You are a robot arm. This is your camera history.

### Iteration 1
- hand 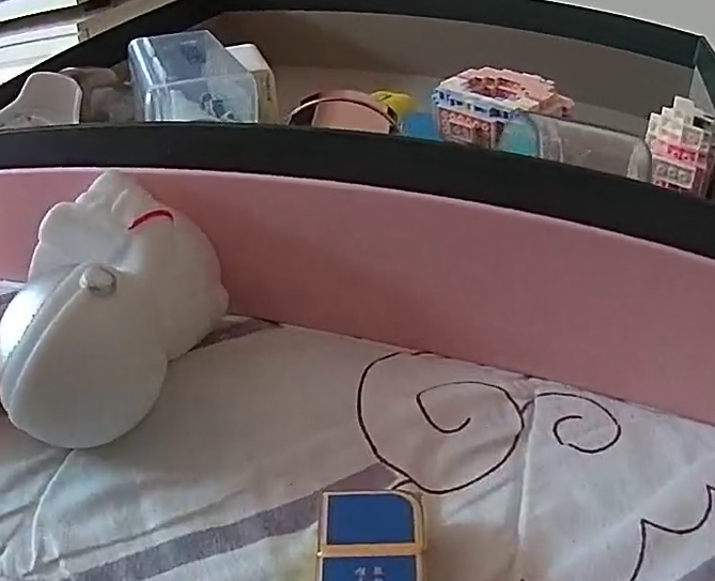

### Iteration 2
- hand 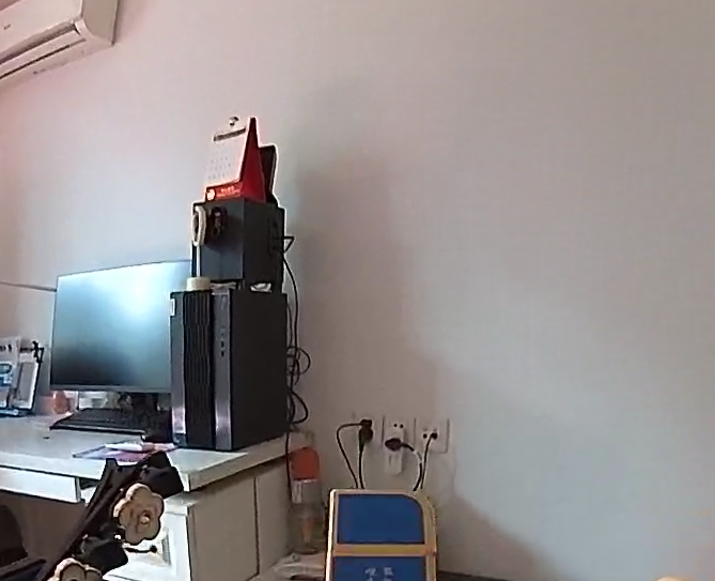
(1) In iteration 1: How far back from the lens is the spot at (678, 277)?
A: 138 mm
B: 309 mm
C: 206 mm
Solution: A: 138 mm
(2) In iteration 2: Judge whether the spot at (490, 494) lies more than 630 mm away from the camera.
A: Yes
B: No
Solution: A: Yes
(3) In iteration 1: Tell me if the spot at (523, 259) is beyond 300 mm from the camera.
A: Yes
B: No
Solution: B: No
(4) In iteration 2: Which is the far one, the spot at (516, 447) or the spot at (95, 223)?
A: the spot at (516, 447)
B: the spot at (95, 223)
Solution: B: the spot at (95, 223)
